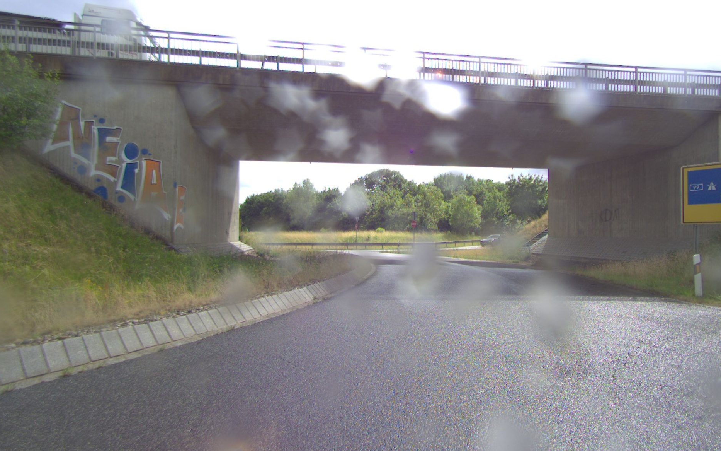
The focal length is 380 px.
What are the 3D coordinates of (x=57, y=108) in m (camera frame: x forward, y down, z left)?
(12.05, -3.50, 9.44)

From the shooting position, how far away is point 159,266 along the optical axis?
9414 mm

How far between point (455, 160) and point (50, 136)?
19.0 m

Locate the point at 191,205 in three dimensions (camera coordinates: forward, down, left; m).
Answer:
(14.81, -0.75, 6.51)

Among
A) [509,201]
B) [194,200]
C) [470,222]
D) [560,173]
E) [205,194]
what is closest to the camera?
[194,200]

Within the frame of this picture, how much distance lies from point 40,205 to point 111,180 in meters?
3.45

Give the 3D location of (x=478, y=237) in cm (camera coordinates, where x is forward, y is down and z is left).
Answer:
(5325, 160, -1657)

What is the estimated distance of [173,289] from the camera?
7.44 metres

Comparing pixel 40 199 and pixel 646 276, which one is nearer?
pixel 40 199

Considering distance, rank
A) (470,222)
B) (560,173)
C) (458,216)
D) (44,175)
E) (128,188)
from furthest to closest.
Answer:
(470,222) > (458,216) > (560,173) > (128,188) > (44,175)

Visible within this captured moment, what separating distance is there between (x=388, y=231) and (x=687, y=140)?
40.1m

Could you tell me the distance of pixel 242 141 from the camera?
17.7 metres

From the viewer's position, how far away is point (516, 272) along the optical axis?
1355 cm

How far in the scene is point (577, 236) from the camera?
22857 mm

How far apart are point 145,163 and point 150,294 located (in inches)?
302

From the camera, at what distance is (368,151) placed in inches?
780

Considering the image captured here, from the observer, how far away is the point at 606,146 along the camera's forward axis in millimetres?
18017

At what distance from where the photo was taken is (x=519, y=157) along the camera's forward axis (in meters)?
21.5

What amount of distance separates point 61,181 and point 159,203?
8.84 feet

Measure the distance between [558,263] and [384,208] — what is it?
4970 cm

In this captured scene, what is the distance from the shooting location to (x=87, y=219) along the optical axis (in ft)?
31.6

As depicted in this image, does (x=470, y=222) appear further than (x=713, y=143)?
Yes

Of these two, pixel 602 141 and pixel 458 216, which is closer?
pixel 602 141
